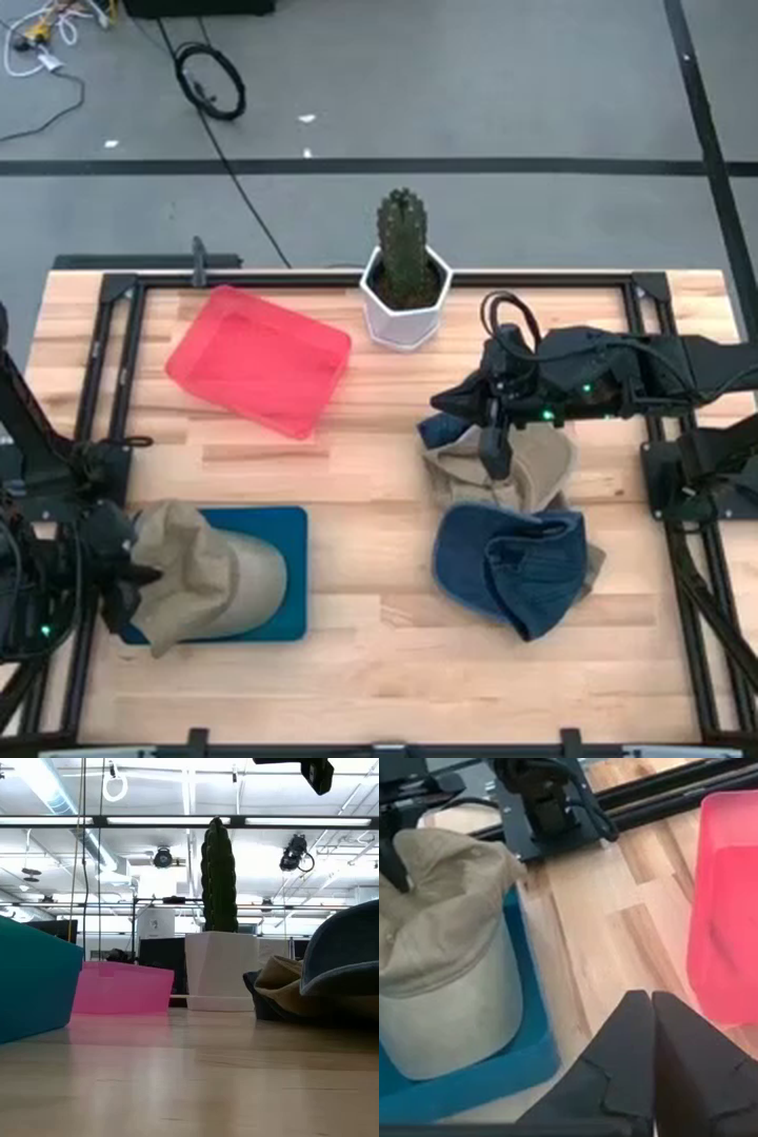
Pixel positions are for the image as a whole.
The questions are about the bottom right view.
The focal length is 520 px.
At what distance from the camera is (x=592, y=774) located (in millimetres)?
748

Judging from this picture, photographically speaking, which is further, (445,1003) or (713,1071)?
(445,1003)

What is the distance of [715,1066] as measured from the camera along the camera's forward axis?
71mm

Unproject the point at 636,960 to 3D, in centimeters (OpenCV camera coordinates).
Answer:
(6.8, 1.2, 51.6)

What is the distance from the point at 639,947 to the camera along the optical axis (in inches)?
20.67

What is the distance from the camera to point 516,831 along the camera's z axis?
2.178ft

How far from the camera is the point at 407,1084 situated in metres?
0.487

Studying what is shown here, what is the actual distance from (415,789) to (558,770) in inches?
6.34

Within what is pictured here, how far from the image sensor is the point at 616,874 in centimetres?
60.3

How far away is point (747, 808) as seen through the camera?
547 millimetres

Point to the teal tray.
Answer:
(436,1076)

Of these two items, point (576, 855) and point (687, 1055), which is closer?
point (687, 1055)

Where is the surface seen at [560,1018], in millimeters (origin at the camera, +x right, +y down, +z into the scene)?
(-6, 66, 494)

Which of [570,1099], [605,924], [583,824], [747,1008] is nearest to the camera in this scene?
[570,1099]

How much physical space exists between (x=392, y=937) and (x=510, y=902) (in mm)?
157

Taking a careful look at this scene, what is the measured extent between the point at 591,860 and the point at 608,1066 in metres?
0.574

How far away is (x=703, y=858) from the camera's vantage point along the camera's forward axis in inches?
20.17

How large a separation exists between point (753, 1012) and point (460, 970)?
0.240m
